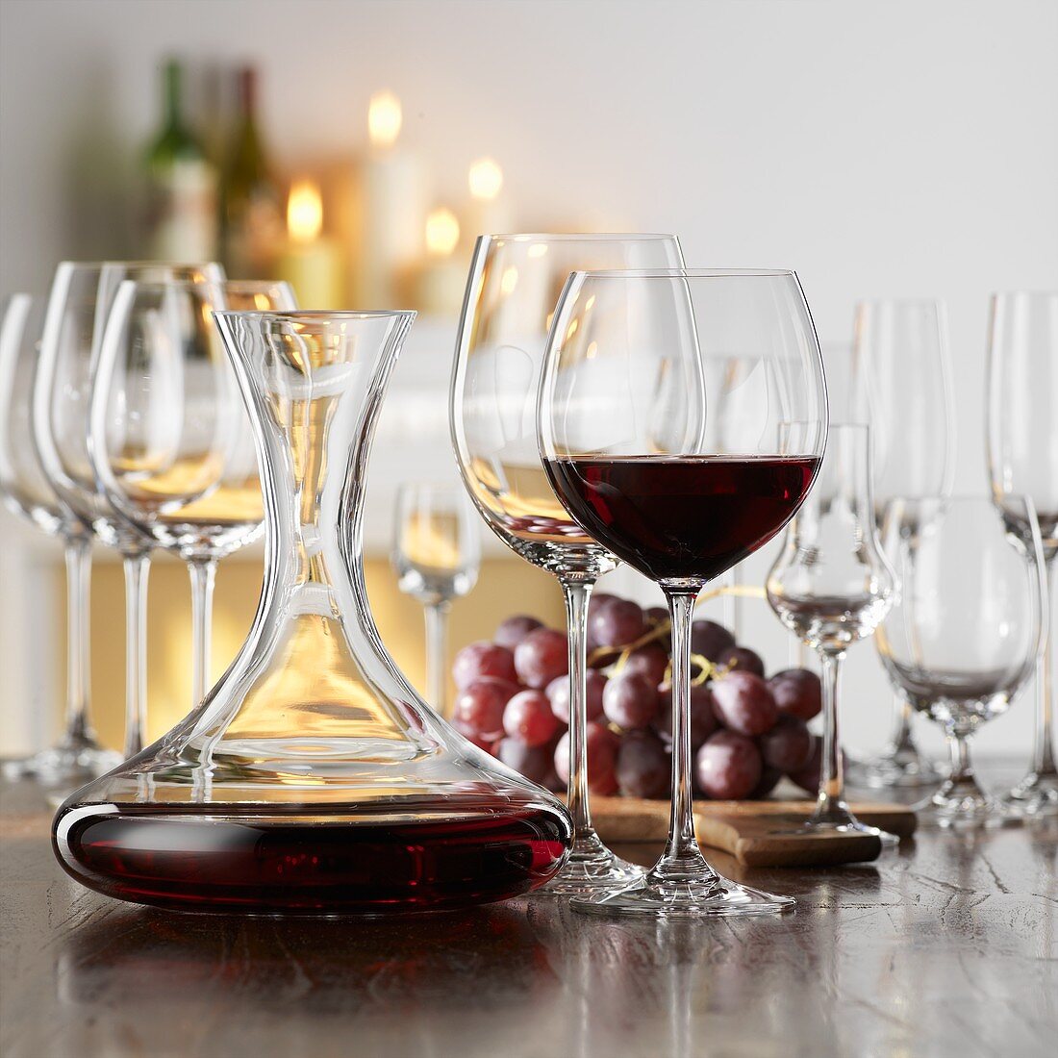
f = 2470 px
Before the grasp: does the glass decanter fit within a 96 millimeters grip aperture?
no
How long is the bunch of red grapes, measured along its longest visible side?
162 millimeters
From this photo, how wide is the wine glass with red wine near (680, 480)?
91 millimeters
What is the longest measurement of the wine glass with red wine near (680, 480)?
222 millimeters
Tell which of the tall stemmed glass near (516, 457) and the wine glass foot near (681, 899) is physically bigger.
the tall stemmed glass
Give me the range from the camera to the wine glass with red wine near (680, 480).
842 millimeters
